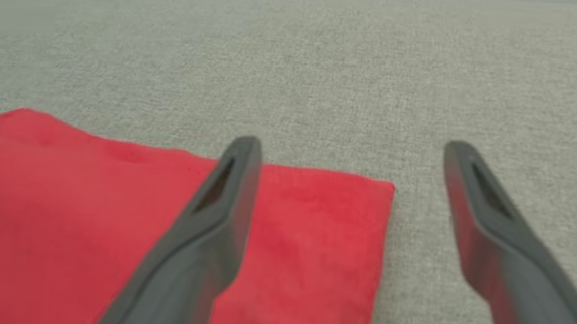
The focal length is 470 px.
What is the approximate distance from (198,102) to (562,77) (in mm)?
209

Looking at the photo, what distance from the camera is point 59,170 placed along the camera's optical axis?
21.1 cm

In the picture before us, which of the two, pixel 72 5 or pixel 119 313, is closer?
pixel 119 313

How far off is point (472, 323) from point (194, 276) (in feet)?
0.39

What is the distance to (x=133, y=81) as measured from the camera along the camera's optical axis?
11.42 inches

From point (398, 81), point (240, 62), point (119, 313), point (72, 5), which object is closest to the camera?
point (119, 313)

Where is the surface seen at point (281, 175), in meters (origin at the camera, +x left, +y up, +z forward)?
(0.003, -0.005, 0.204)

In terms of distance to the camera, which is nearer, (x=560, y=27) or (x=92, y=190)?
(x=92, y=190)

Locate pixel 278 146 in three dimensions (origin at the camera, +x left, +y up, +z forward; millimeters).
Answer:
(4, 8, 233)

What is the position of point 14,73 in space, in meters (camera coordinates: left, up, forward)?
(0.171, 0.056, 0.313)

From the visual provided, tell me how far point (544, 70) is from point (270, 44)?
174 mm

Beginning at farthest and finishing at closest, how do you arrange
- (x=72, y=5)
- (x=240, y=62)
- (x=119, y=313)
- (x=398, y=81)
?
(x=72, y=5), (x=240, y=62), (x=398, y=81), (x=119, y=313)

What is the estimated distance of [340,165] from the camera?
8.59 inches

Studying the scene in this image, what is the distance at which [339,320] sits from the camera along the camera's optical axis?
159mm

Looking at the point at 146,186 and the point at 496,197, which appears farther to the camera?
the point at 146,186

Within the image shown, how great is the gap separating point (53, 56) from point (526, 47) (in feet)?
1.02

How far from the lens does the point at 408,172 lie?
210mm

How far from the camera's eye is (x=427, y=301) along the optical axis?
16.7 centimetres

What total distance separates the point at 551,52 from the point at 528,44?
16 mm

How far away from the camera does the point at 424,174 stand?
0.679 ft

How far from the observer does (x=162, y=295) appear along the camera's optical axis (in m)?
0.07

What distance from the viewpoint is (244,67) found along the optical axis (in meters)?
0.29

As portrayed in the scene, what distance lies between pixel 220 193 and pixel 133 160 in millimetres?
144
